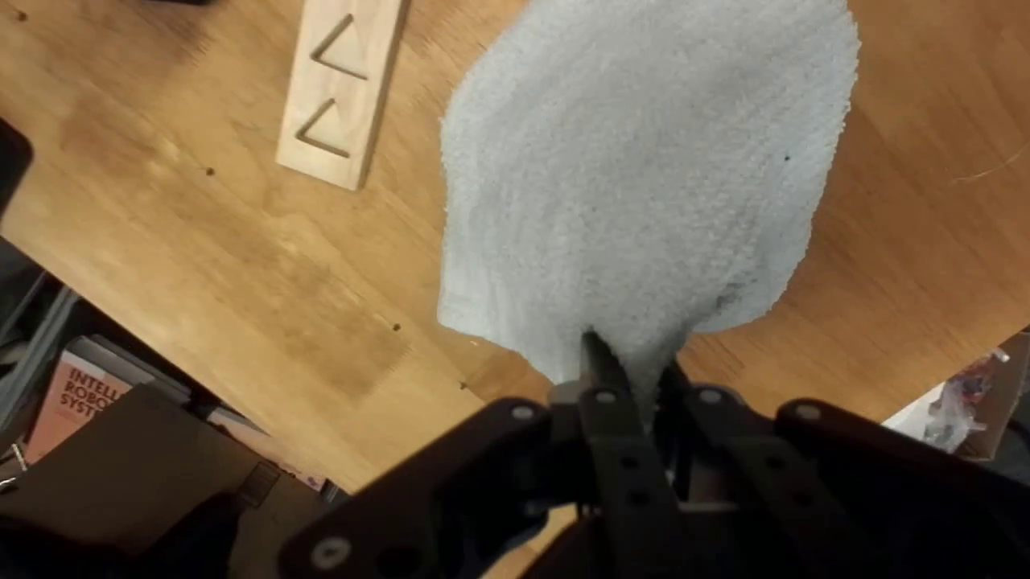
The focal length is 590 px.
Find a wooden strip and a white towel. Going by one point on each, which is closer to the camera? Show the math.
Wooden strip: pixel (348, 26), depth ~ 34.4 cm
White towel: pixel (645, 117), depth ~ 15.0 cm
Depths: 15.0 < 34.4
Answer: white towel
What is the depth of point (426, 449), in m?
0.108
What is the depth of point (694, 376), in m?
0.418
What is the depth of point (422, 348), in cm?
43.0
